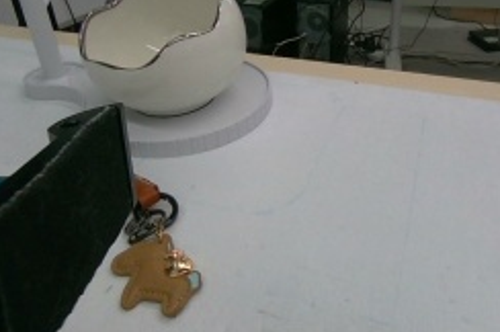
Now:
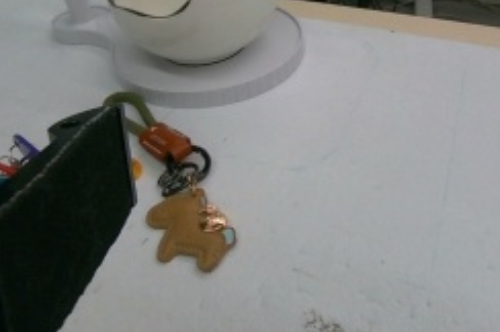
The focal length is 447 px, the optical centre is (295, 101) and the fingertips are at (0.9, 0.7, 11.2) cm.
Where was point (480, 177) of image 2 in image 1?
[441, 215]
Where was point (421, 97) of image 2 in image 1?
[383, 142]
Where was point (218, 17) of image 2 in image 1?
[187, 69]
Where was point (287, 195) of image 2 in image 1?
[254, 238]
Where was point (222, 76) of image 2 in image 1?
[191, 126]
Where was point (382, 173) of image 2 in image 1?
[346, 214]
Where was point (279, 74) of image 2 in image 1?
[248, 124]
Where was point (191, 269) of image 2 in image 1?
[155, 315]
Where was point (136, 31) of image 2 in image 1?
[107, 84]
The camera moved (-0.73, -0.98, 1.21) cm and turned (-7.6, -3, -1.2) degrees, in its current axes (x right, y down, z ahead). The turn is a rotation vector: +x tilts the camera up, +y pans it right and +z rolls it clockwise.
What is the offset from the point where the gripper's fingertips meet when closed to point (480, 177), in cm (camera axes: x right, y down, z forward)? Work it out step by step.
Match in image 1: (441, 215)
Lens distortion: small
Without the rotation = (441, 215) rotated by (7.6, 3, 1.2) degrees = (462, 158)
Shift in y = 158 - 177 = -19 px
Pixels from centre = 158 - 101 = 57 px
Depth = (focal length · move down - pixels from centre · move ahead) / shift = (447 · (-0.98) - 57 · 1.21) / (-19) = (-438.06 - 68.97) / (-19) = -507.03 / (-19) = 26.7 cm
Right of the camera = (x - centre x) · depth / focal length = (480 - 295) · 26.7 / 447 = 11.1 cm
Down from the camera = (y - centre y) · depth / focal length = (177 - 101) · 26.7 / 447 = 4.5 cm
Offset = (right, down, depth) - fingertips = (11.1, 4.5, 26.7) - (0.9, 0.7, 11.2) = (10.2, 3.8, 15.5) cm
Between the fingers? no
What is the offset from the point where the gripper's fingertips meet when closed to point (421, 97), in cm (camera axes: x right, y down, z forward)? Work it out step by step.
Match in image 1: (383, 142)
Lens distortion: small
Without the rotation = (383, 142) rotated by (7.6, 3, 1.2) degrees = (407, 85)
Shift in x = 407 - 421 = -14 px
Pixels from centre = 407 - 295 = 112 px
Depth = (focal length · move right - pixels from centre · move ahead) / shift = (447 · (-0.73) - 112 · 1.21) / (-14) = (-326.31 - 135.52) / (-14) = -461.83 / (-14) = 33.0 cm
Right of the camera = (x - centre x) · depth / focal length = (421 - 295) · 33.0 / 447 = 9.3 cm
Down from the camera = (y - centre y) · depth / focal length = (97 - 101) · 33.0 / 447 = -0.3 cm
Offset = (right, down, depth) - fingertips = (9.3, -0.3, 33.0) - (0.9, 0.7, 11.2) = (8.4, -1.0, 21.8) cm
Between the fingers? no
